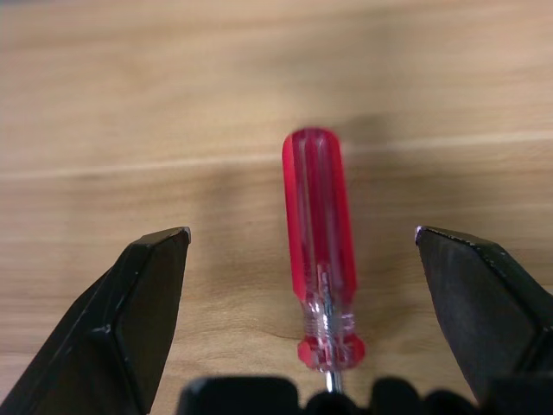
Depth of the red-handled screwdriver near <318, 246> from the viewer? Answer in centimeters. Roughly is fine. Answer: It's roughly 11 centimeters from the lens.
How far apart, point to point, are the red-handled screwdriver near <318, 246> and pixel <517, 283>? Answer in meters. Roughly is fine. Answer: That's roughly 0.06 meters.
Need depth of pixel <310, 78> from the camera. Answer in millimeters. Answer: 146 millimeters, roughly.
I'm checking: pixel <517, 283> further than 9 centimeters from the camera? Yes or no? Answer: No
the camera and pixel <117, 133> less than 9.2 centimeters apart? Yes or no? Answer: No
